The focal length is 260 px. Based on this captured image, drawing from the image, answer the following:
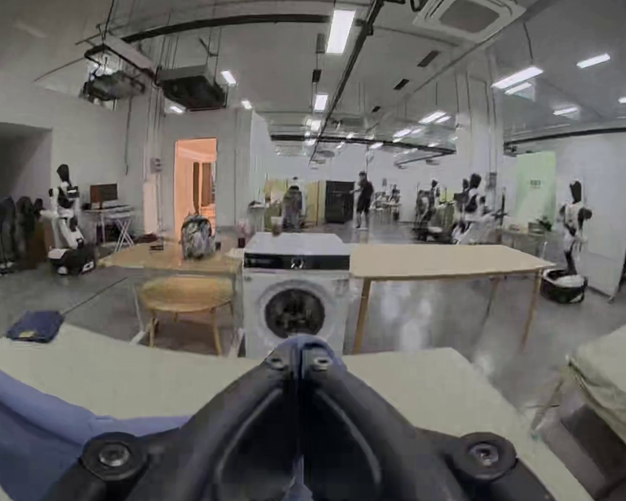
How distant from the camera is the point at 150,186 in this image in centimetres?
525.3

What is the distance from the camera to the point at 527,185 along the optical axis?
143.30 inches

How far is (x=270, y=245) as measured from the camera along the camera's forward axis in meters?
1.53

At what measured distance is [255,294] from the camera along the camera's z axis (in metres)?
1.42

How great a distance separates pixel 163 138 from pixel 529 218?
26.000 ft

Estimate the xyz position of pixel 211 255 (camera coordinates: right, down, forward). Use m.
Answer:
(-0.641, 0.040, 1.587)

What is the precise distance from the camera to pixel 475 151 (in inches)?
205.21

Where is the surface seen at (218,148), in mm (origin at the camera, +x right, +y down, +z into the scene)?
(-2230, -2418, 5679)

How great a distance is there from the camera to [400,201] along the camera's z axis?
733.5 centimetres

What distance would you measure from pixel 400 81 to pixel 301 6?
16.885 feet

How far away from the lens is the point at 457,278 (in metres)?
1.46

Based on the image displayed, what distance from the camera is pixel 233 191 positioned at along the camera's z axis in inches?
232.17

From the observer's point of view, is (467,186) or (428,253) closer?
(428,253)

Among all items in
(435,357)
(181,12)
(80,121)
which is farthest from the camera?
(80,121)

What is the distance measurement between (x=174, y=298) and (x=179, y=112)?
228.25 inches

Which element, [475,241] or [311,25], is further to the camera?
[311,25]

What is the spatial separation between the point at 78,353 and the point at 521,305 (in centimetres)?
406.2

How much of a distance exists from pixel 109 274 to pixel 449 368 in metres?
4.00

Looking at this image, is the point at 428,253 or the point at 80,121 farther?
the point at 80,121

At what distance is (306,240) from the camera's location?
67.11 inches

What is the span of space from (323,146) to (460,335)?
21.155 feet

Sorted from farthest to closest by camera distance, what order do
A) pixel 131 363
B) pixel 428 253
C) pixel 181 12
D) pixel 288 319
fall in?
pixel 181 12, pixel 428 253, pixel 288 319, pixel 131 363

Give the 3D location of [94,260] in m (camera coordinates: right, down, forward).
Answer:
(-3.156, 0.214, 2.959)
